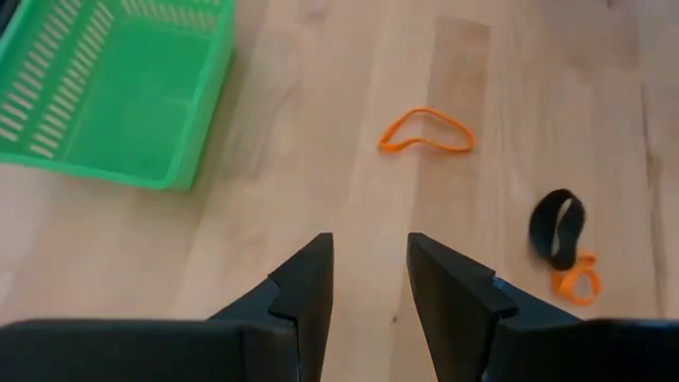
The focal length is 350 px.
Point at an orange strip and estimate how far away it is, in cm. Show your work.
Position in the image: (389, 148)
Opposite edges: (387, 129), (469, 129)
Size in the image = 469 - 387 = 82 px
True size ≈ 6.5 cm
Depth = focal length × true size / size in the image = 350 × 6.5 / 82 = 27.7 cm
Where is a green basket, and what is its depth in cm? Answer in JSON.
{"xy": [114, 64], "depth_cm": 24.8}
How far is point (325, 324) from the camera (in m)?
0.087
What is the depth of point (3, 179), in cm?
22.1
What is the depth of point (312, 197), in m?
0.240
